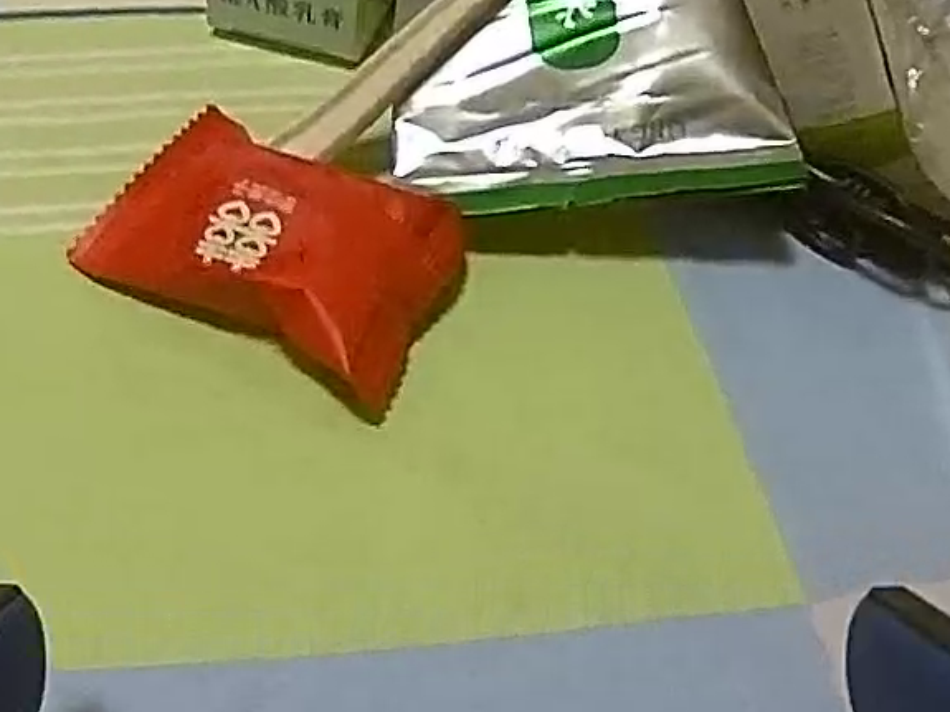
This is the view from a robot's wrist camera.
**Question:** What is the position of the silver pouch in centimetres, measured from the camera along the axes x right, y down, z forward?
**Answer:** (3.2, -5.1, 24.7)

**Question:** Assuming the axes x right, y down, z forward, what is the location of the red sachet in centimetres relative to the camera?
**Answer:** (-3.2, -0.8, 21.8)

